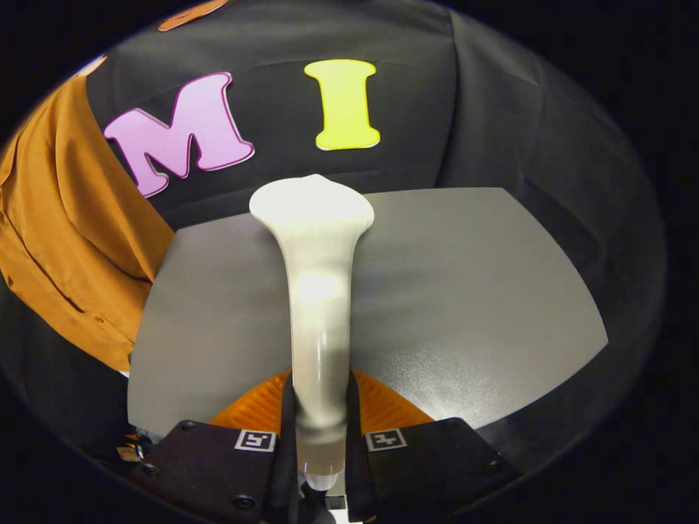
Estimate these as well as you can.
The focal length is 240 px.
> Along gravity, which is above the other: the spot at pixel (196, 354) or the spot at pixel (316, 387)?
spot at pixel (316, 387)
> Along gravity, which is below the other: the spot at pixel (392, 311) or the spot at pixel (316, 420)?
spot at pixel (392, 311)
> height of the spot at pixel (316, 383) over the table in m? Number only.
0.042
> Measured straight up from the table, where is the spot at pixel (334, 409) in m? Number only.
0.036
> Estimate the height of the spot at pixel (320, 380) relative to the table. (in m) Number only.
0.042
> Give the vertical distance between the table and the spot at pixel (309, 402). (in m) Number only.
0.039
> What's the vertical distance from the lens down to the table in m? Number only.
0.171
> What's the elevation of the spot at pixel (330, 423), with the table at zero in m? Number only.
0.034
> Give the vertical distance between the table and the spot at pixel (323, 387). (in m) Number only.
0.041
